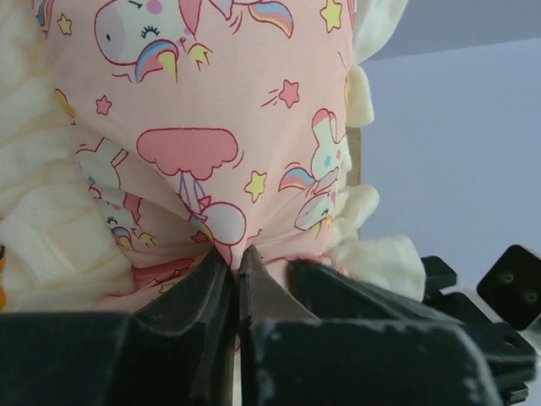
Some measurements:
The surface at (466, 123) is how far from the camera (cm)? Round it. The camera sees the surface at (466, 123) at a depth of 81 cm.
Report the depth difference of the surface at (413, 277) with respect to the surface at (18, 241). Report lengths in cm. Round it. Relative to the camera, the surface at (413, 277) is deeper than the surface at (18, 241) by 6 cm.
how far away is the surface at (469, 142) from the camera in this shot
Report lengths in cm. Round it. The camera sees the surface at (469, 142) at a depth of 80 cm.
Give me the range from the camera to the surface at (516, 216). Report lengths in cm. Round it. The surface at (516, 216) appears at a camera distance of 75 cm.
